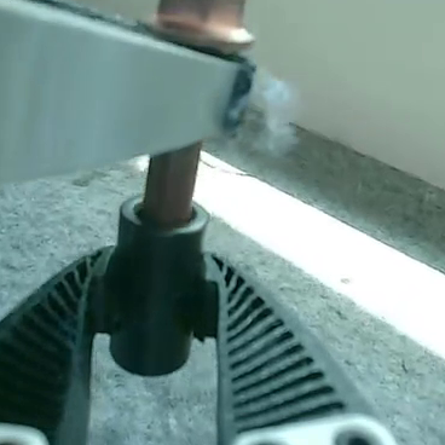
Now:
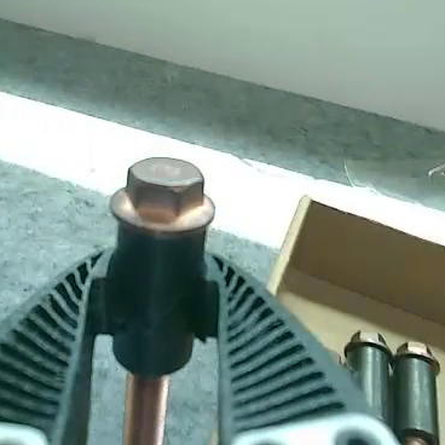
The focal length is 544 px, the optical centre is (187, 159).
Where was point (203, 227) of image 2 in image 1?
moved
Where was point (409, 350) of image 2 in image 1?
out of view
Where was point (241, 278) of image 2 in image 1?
on the gripper
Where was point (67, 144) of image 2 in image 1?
[320, 247]
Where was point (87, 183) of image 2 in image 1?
[341, 292]
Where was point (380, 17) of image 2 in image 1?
out of view
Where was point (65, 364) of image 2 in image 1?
on the gripper
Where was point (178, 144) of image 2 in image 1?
[433, 273]
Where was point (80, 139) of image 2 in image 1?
[333, 245]
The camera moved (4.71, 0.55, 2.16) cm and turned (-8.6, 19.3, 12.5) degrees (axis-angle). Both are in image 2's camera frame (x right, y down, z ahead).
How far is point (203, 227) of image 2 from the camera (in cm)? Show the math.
Same point in image 1: it moved, so can't triangulate
Depth by eye ≈ 10.6 cm
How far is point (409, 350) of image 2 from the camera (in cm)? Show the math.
Same point in image 1: out of view, so can't triangulate
Depth by eye ≈ 24.0 cm
